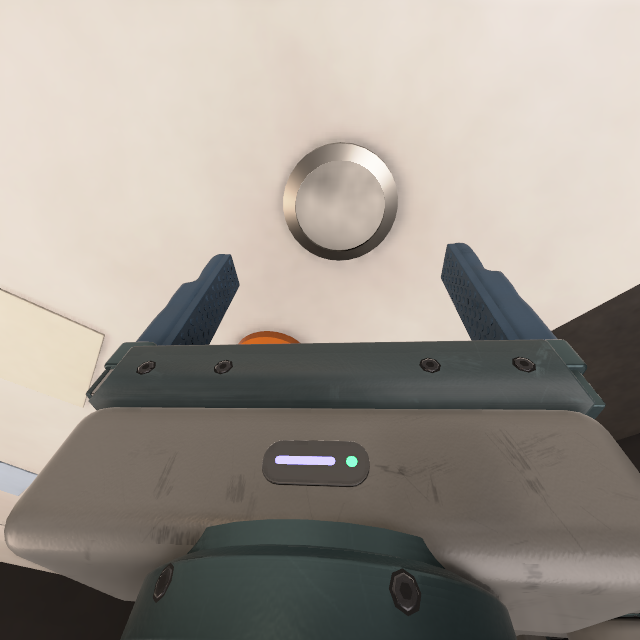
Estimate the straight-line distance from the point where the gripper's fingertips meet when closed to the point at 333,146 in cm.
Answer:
10.4

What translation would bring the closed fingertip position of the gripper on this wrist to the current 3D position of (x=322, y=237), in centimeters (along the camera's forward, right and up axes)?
(9.1, -0.7, 4.0)

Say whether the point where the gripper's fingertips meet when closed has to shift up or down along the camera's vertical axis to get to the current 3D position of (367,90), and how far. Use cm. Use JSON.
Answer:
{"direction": "up", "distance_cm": 12.0}

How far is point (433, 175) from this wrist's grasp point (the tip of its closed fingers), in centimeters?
12.5

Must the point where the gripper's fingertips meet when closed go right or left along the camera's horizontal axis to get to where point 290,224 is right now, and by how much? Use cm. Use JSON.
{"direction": "left", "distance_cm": 3.3}

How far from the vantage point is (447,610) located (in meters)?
0.036

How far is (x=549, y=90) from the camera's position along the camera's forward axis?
18.8 centimetres

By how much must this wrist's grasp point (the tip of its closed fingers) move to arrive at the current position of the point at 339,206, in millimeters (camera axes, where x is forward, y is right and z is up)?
(74, 7, 60)

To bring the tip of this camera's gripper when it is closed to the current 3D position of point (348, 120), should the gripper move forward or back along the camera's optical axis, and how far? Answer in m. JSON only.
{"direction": "forward", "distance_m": 0.044}

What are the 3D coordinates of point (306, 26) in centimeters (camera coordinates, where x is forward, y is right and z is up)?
(17.8, -0.8, 17.4)

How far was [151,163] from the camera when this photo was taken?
0.756ft

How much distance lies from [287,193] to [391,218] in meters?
0.084

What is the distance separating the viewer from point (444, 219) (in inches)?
9.53

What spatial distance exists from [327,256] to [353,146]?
0.086 m

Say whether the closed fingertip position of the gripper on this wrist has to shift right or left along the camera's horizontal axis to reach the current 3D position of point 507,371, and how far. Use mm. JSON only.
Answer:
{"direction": "right", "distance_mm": 33}

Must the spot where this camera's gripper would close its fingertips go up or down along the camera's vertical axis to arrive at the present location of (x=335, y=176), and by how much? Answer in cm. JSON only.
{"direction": "up", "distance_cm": 7.7}

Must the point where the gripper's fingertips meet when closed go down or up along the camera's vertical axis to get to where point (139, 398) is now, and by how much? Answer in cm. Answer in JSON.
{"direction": "down", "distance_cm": 4.7}

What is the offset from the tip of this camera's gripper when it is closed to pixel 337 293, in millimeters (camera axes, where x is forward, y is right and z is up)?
(132, 8, -3)

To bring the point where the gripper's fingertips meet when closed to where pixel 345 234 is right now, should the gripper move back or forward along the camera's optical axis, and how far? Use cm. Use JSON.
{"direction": "forward", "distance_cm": 8.8}

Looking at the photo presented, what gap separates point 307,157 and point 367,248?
0.084 metres
